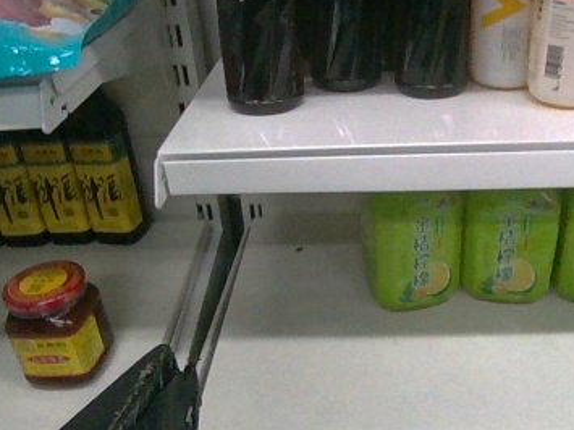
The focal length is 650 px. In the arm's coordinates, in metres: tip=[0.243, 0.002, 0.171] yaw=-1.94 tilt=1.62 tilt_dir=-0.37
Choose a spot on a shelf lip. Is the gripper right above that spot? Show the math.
Shelf lip: at (31, 102)
Spot straight below the gripper: below the image
Offset right in the image ≈ -0.249 m
Offset up in the image ≈ 0.347 m
Image right, in the arm's axes = (cos(yaw), sin(yaw)) = (cos(-1.94), sin(-1.94)) = (-0.361, -0.933)
Image up, in the arm's axes = (-sin(yaw), cos(yaw)) = (0.933, -0.361)
Move = offset right × image right + offset up × image up = -0.249 × (-0.361, -0.933) + 0.347 × (0.933, -0.361) = (0.414, 0.107) m
New position = tip + move = (0.243, 0.002) + (0.414, 0.107) = (0.657, 0.109) m
Distance to move = √(0.414² + 0.107²) = 0.428 m
Lined up (within 0.02 m)? 0.428 ≥ 0.02, so no
